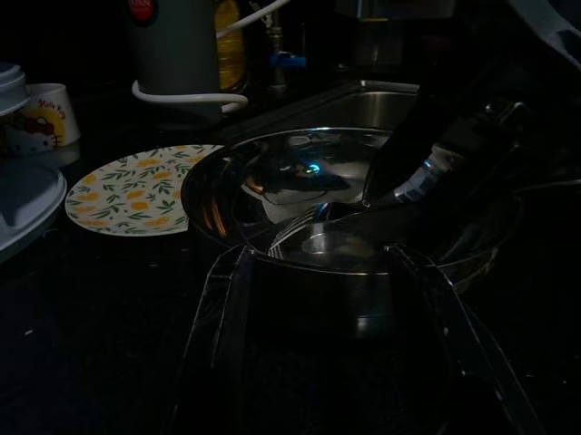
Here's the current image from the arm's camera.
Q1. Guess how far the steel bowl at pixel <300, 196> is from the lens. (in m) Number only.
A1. 0.242

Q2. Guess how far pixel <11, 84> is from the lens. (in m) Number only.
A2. 0.264

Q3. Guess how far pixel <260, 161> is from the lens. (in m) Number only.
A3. 0.245

